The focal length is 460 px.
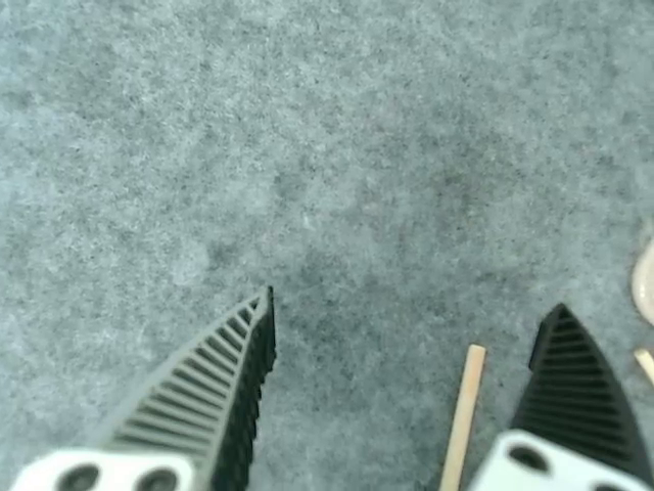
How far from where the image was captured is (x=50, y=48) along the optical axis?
14.1 centimetres

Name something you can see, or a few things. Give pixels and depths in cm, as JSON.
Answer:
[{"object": "grey carpet", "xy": [308, 153], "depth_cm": 15.2}, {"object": "long chopstick", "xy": [464, 410], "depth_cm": 15.6}]

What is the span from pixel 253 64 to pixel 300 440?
0.123 m

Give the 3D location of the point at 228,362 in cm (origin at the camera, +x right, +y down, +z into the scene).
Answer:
(-2.1, 2.5, 10.0)

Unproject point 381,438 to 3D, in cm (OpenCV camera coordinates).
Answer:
(1.9, 6.3, 15.4)

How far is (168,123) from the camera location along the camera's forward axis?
0.479 feet

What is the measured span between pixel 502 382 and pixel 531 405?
0.256 ft

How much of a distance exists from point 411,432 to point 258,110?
0.387 ft

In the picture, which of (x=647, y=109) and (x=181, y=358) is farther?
(x=647, y=109)

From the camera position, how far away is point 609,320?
16.5 cm

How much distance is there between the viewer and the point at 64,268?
0.464ft

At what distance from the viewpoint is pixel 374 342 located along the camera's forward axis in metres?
0.155

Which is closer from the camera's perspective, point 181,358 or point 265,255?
point 181,358

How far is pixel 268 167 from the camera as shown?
15.0cm

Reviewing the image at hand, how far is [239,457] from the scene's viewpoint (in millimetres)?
90

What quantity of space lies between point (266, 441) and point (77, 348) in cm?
6.6

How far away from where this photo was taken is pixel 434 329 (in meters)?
0.158
